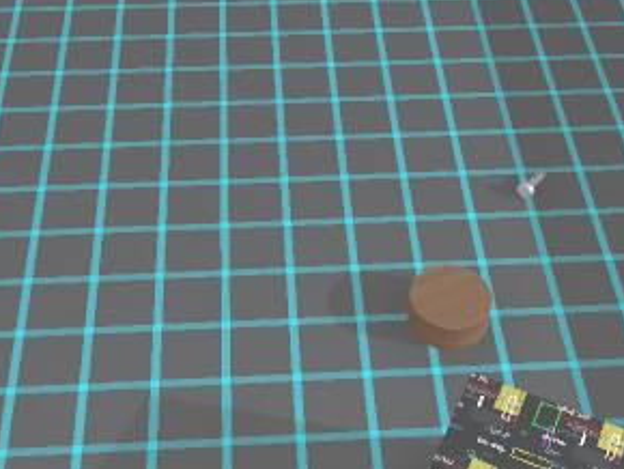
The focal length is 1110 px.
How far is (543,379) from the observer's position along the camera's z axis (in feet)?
2.200

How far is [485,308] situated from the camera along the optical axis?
0.679 metres

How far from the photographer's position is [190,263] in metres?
0.731

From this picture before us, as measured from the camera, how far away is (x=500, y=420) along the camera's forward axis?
563 mm

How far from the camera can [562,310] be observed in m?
0.707

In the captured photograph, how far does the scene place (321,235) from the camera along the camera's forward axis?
2.457ft
